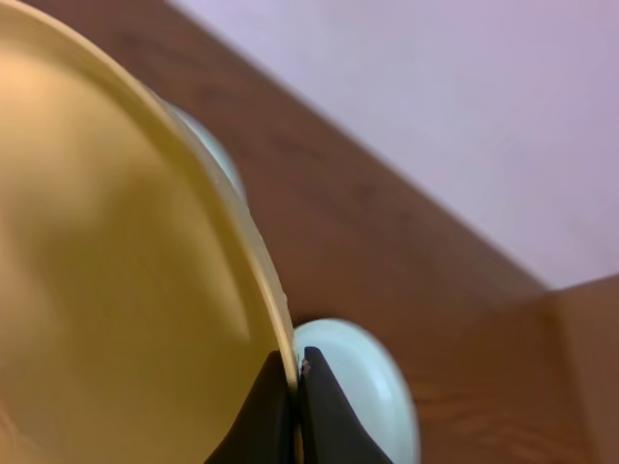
Query: Measure the straight-line distance from the spot at (369,367) to the spot at (481,275).
1. 72cm
2. 36cm
3. 144cm
Result: 2. 36cm
Query: Which of the spot at (369,367) and the spot at (357,159) is the camera farther from?
1. the spot at (357,159)
2. the spot at (369,367)
Result: 1. the spot at (357,159)
Query: Do you think the spot at (543,259) or the spot at (568,444) is closer to the camera?
1. the spot at (543,259)
2. the spot at (568,444)
Result: 2. the spot at (568,444)
Query: Quick one: depth of the spot at (467,218)?
1. 52cm
2. 37cm
3. 26cm
4. 73cm
Result: 4. 73cm
Query: Which is nearest the camera out of the spot at (142,374) and the spot at (481,275)?
1. the spot at (481,275)
2. the spot at (142,374)
Result: 2. the spot at (142,374)
